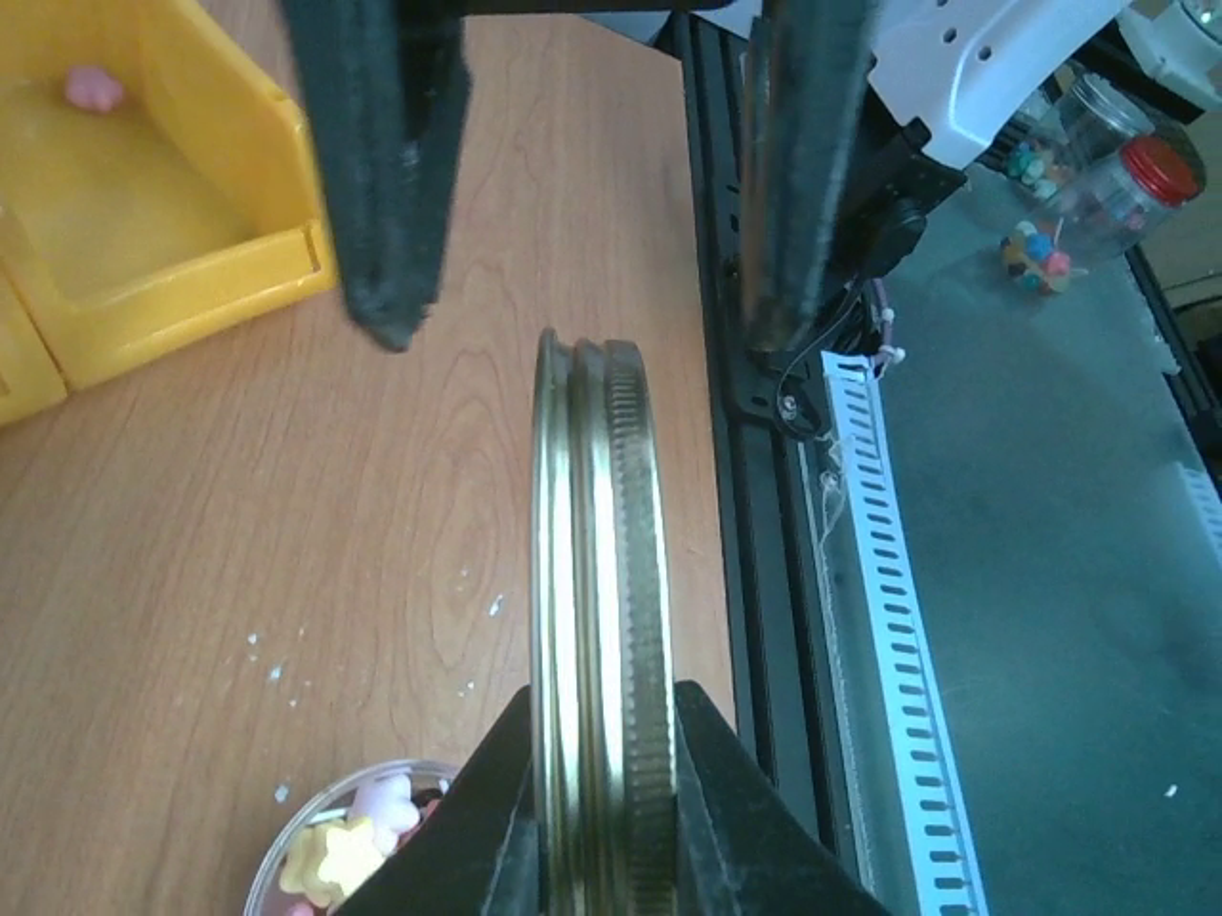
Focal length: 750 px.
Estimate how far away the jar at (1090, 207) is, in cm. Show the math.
Physical span ≈ 7.2 cm
Edge pixels: (1072, 183), (1122, 250)
Span in the image = sqrt((1122 - 1072)^2 + (250 - 183)^2) = 84 px
Depth = focal length * physical span / span in the image = 750 * 7.2 / 84 = 64.3 cm
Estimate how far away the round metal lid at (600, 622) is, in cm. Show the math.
Physical span ≈ 1.2 cm
Edge pixels: (533, 622), (667, 622)
Span in the image = 667 - 533 = 134 px
Depth = focal length * physical span / span in the image = 750 * 1.2 / 134 = 6.7 cm
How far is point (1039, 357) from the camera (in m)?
0.61
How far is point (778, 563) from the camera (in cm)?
39.5
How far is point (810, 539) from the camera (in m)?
0.41
